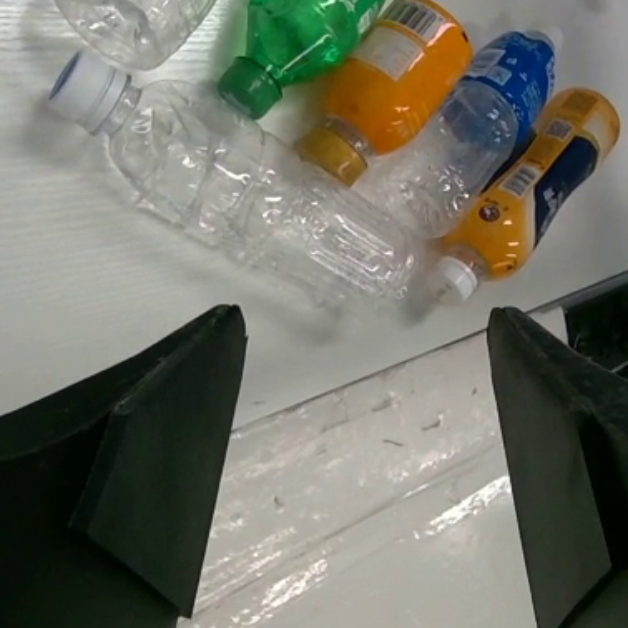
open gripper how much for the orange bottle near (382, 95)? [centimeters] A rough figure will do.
6 centimeters

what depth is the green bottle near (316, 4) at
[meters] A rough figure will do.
0.34 meters

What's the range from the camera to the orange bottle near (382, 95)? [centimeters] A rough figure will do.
37 centimeters

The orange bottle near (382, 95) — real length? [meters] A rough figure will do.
0.12 meters

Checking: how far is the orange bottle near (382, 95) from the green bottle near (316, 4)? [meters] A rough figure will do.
0.06 meters

